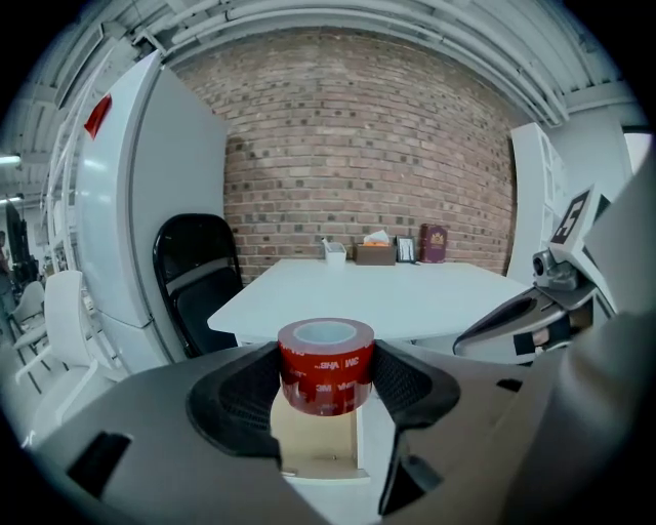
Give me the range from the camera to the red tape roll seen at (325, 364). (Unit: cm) 6.8 cm from the camera.
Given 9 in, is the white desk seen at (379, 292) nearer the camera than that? No
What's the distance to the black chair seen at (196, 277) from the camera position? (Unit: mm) Estimated at 478 mm.
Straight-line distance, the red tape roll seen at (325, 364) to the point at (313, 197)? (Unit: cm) My estimate is 81.3 cm.
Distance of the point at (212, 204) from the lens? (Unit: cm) I'd estimate 59.7 cm.
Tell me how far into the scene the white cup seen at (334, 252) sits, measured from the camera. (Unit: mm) Maybe 719 mm.
